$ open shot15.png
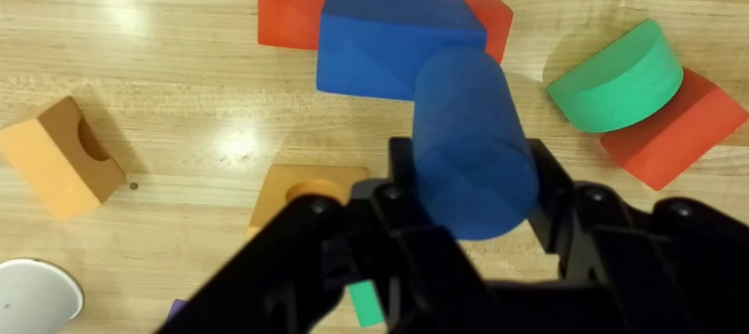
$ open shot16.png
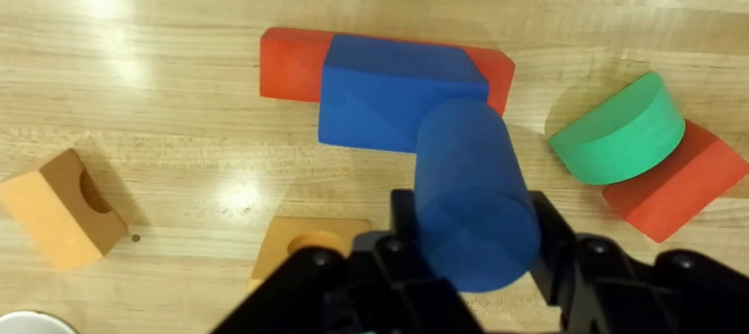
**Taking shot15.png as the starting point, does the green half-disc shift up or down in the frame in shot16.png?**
Down.

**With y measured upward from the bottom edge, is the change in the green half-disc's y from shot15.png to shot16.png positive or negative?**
Negative.

